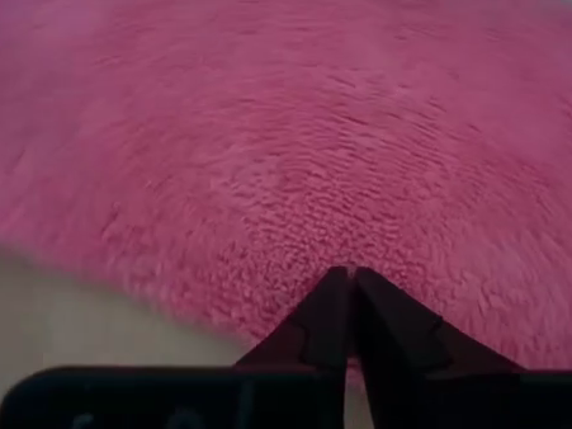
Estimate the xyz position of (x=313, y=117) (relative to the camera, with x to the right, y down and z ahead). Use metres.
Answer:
(0.009, -0.029, 0.123)

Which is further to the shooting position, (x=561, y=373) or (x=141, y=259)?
(x=141, y=259)

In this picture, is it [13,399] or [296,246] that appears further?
[296,246]

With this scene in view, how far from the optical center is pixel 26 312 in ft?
0.327

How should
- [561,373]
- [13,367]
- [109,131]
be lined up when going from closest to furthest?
1. [561,373]
2. [13,367]
3. [109,131]

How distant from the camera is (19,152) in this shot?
0.117 m

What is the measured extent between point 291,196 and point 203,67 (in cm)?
5.0

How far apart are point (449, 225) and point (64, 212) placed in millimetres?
103

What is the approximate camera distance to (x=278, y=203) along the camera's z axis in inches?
4.46

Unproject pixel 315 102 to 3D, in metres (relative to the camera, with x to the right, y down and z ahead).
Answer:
(0.009, -0.034, 0.125)

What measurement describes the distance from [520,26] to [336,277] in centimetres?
11.6

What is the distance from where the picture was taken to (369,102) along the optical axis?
0.126 metres

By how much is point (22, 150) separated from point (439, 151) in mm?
117

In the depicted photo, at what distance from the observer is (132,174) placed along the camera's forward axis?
0.379 feet

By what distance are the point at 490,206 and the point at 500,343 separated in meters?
0.038

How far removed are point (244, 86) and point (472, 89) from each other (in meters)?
0.073

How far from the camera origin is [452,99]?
0.416 feet

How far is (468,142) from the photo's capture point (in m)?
0.122

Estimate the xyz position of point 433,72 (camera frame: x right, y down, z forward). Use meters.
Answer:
(0.048, -0.046, 0.130)

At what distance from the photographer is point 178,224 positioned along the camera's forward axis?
0.111 meters

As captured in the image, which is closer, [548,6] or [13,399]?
[13,399]

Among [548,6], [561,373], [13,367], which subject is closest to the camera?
[561,373]

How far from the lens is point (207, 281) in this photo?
0.105 metres
